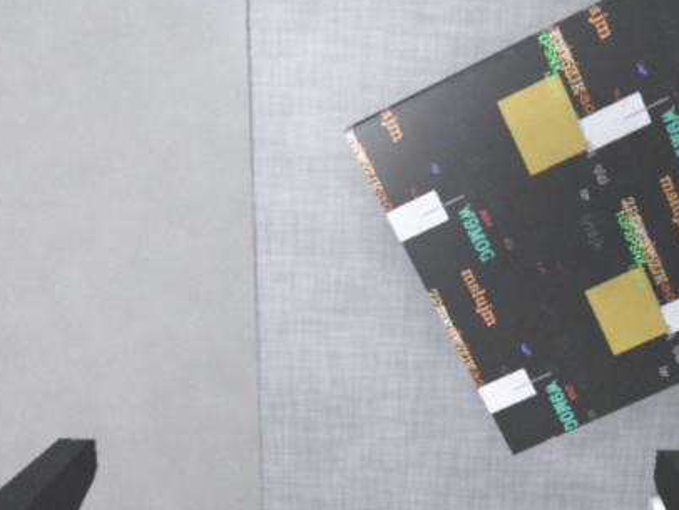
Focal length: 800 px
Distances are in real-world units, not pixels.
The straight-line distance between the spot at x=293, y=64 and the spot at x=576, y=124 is 0.110 meters.
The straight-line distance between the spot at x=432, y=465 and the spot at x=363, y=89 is 0.170 meters.
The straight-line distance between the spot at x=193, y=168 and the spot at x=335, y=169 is 0.750 meters.
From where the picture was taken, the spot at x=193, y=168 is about 1.040 meters away.
